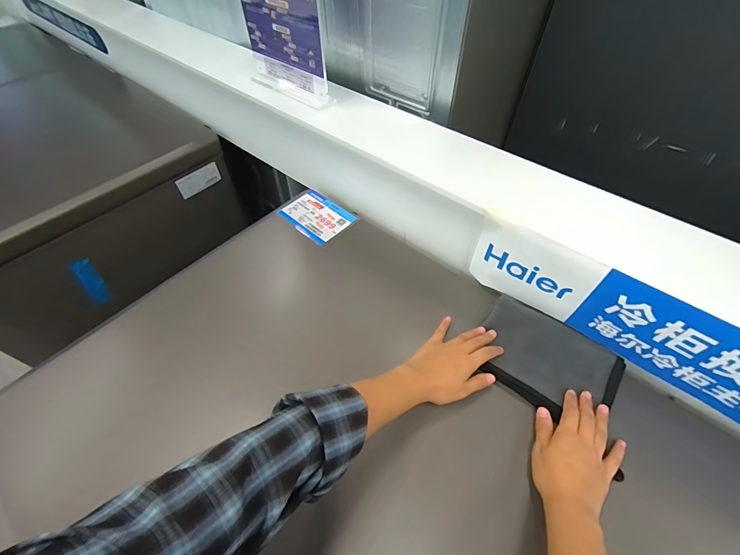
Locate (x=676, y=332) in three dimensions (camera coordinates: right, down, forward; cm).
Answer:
(36.8, 6.6, 41.0)

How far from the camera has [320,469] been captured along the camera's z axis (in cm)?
30.8

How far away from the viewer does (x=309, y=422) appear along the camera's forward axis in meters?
0.310

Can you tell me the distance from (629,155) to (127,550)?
103.9 cm

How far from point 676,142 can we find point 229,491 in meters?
1.000

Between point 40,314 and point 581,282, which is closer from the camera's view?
point 581,282

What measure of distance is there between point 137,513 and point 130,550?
0.023 metres

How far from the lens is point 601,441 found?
1.383ft

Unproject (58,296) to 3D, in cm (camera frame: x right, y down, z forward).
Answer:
(-76.9, 4.8, 84.3)

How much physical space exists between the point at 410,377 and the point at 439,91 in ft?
1.719

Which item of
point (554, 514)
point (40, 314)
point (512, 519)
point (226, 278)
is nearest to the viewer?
point (554, 514)

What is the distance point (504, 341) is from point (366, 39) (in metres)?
0.620

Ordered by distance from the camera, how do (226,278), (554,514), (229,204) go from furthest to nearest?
1. (229,204)
2. (226,278)
3. (554,514)

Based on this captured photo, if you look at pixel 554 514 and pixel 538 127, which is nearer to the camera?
pixel 554 514

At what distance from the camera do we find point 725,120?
67.1 cm

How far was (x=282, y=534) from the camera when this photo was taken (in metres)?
0.387

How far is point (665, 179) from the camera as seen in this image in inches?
29.83

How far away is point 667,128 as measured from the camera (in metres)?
0.729

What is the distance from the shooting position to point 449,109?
25.53 inches

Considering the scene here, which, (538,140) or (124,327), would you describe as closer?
(124,327)

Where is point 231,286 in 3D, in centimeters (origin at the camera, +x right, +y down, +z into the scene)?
(-29.9, 2.0, 73.8)

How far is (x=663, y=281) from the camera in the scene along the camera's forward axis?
1.344 feet

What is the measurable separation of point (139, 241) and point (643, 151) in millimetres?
1251
